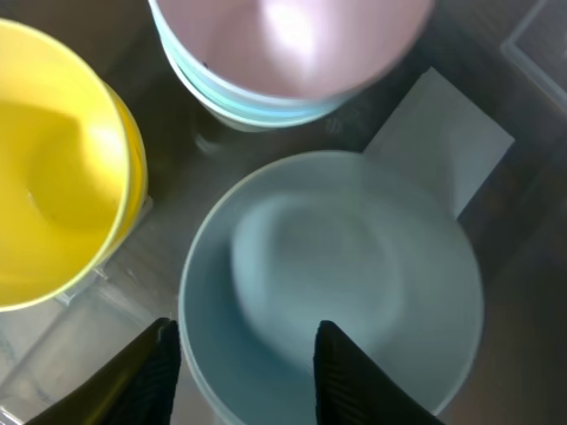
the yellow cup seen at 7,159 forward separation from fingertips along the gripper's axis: 82mm
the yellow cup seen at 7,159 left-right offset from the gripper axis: left: 99mm
